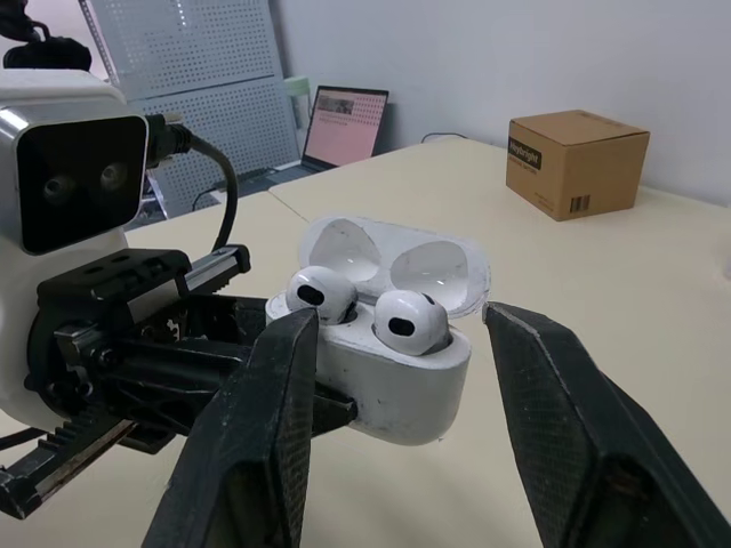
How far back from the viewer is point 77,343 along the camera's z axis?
0.423 ft

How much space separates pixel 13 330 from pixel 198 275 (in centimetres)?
6.2

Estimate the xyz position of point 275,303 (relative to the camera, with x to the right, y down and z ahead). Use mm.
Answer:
(-26, 7, 128)

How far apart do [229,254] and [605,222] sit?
0.510 meters

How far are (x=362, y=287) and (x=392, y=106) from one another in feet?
3.247

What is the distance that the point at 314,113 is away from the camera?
122.9 cm

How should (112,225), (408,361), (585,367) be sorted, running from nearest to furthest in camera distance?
(585,367) → (408,361) → (112,225)

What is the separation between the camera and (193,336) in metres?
0.170

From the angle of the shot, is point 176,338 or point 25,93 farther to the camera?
point 176,338

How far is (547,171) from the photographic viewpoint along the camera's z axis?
1.899 ft

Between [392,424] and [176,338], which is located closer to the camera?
[392,424]

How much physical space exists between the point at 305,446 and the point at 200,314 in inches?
4.27

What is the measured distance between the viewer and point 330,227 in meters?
0.128

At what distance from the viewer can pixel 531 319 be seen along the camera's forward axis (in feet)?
0.285

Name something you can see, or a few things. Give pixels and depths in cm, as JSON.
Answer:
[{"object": "earbud case", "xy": [394, 365], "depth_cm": 10.4}, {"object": "lid", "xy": [394, 257], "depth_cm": 12.0}]

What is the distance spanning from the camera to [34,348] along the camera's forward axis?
0.139 meters

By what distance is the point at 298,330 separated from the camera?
3.33 inches

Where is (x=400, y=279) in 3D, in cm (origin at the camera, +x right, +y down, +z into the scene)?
(0.9, 0.1, 12.1)
